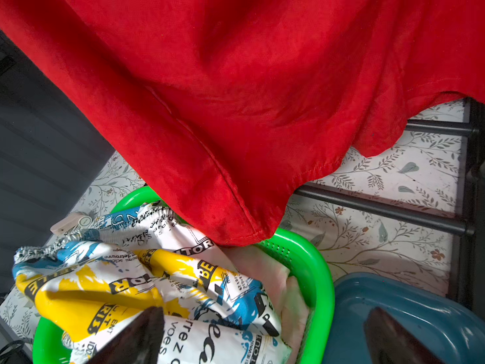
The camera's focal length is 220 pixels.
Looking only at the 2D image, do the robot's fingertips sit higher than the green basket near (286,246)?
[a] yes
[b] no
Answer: b
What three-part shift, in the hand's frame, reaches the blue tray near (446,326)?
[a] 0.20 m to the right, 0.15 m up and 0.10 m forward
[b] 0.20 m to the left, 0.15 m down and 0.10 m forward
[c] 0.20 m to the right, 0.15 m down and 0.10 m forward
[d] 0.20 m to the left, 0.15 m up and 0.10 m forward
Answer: c
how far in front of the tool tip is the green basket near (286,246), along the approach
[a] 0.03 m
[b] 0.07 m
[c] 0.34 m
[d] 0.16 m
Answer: d
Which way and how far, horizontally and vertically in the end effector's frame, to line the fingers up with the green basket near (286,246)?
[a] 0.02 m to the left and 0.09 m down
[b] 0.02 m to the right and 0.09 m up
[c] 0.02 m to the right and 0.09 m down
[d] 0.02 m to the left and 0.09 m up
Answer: c
